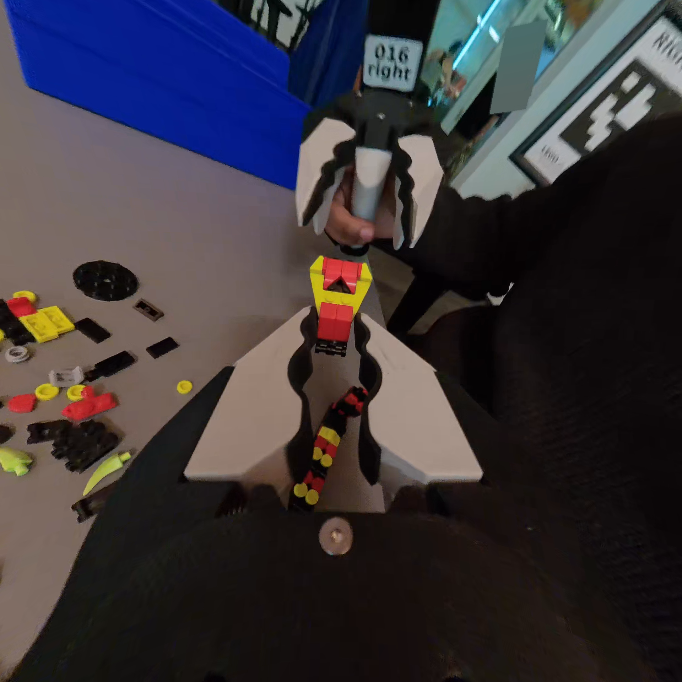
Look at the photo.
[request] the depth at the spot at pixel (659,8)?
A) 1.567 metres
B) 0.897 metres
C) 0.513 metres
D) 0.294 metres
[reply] C
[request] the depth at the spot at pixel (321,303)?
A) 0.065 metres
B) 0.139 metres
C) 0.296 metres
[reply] B
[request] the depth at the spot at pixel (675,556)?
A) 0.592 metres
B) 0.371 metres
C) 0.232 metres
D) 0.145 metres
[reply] D
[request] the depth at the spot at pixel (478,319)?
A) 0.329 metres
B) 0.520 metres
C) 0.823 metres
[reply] A
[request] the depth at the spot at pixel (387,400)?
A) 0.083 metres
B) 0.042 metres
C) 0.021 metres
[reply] A
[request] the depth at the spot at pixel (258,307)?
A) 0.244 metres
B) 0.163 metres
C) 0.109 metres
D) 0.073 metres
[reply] A
